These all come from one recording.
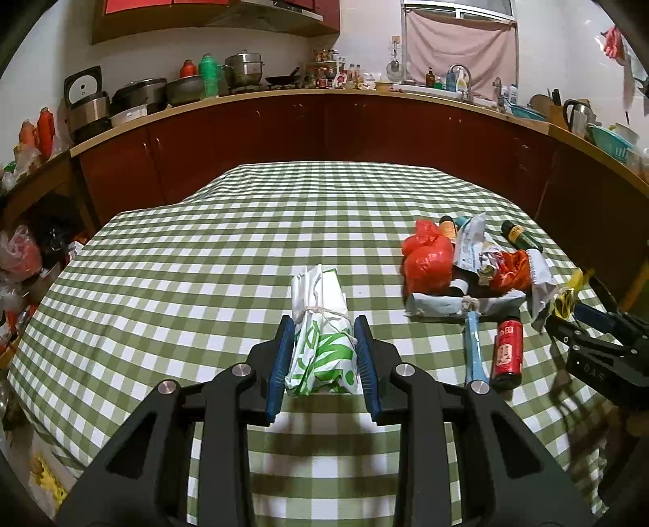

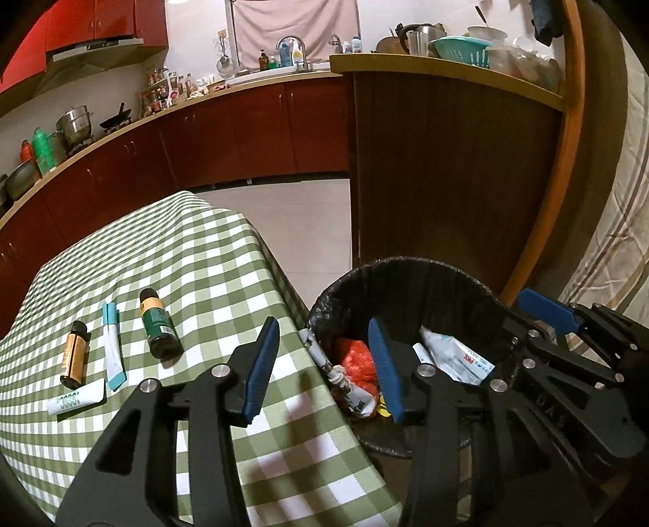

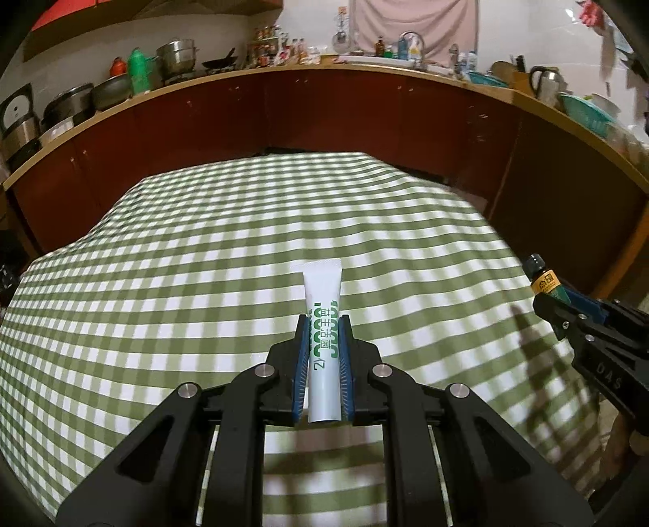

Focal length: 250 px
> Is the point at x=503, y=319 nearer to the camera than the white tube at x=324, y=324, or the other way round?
The white tube at x=324, y=324
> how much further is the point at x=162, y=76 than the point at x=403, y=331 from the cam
0.83 m
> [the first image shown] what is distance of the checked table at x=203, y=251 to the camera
0.26 m
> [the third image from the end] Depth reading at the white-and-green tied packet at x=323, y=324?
0.11 m
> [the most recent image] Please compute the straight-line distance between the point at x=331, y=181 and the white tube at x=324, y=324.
0.29 m
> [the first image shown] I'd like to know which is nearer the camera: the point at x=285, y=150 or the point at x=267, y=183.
The point at x=267, y=183
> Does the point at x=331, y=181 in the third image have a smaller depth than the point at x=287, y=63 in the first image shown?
Yes
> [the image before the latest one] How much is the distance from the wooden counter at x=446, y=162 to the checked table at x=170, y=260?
0.56 m
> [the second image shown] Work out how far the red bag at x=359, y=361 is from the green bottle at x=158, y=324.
0.20 m
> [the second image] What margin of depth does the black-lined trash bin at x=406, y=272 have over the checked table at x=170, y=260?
0.06 m
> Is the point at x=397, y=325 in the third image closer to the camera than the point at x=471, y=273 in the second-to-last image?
Yes
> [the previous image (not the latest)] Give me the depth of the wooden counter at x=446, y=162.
0.49 m
